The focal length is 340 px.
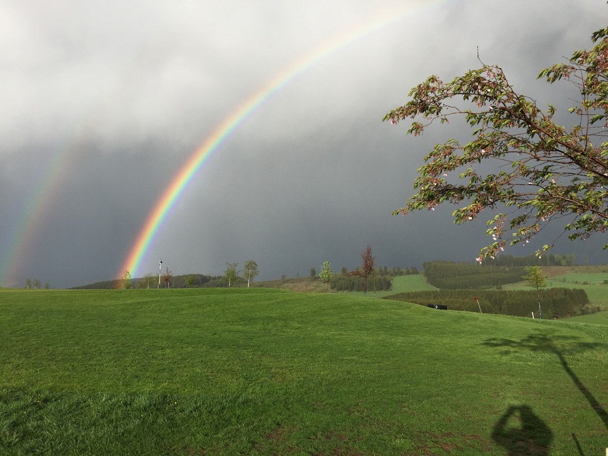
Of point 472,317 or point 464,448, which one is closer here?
point 464,448

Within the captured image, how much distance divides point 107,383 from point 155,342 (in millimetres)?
6190

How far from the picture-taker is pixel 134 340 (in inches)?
621

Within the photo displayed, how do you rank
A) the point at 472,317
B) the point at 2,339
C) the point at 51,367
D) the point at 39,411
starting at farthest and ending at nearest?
the point at 472,317
the point at 2,339
the point at 51,367
the point at 39,411

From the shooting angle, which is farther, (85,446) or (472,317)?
(472,317)

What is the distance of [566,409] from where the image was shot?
9781 millimetres

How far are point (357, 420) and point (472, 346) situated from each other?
13.9 metres

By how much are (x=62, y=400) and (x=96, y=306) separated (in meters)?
22.8

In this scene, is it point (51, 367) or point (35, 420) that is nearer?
point (35, 420)

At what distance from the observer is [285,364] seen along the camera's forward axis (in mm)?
13117

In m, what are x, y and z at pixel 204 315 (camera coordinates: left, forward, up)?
(7.21, 24.83, -6.40)

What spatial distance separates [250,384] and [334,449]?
4330 mm

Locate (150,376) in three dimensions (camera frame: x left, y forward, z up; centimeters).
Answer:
(473, 1052, -459)

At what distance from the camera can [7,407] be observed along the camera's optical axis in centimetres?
750

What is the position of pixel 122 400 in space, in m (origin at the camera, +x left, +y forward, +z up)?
(4.41, 8.28, -4.18)

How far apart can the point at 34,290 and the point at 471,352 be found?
73511mm

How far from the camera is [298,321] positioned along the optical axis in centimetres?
2411

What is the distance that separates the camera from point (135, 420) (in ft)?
24.2

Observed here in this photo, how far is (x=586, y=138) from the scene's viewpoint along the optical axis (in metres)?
6.36

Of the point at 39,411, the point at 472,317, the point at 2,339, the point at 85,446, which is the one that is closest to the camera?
the point at 85,446

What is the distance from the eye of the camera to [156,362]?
1220 centimetres

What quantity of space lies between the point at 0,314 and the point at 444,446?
2701 centimetres

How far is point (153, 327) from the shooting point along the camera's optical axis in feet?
63.9
